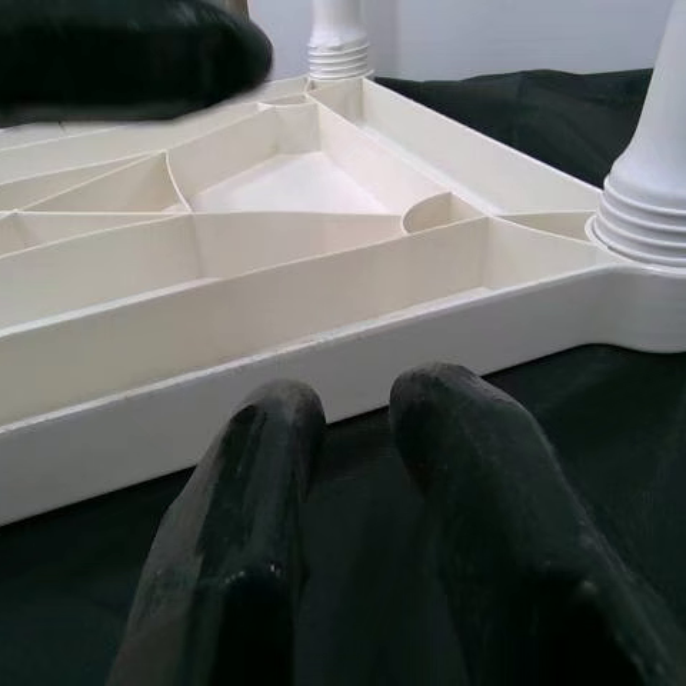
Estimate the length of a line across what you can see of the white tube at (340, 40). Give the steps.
Physical size ~ 4.4 cm
Edges: (310, 40), (368, 40)
Size in the image = 368 - 310 = 58 px
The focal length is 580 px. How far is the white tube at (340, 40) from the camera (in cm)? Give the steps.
Distance = focal length * physical size / size in the image = 580 * 4.4 / 58 = 44.0 cm
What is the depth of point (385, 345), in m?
0.162
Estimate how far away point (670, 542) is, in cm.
13.7
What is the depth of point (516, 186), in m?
0.268
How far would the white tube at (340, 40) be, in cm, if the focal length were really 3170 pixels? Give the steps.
Distance = focal length * physical size / size in the image = 3170 * 4.4 / 58 = 240.5 cm
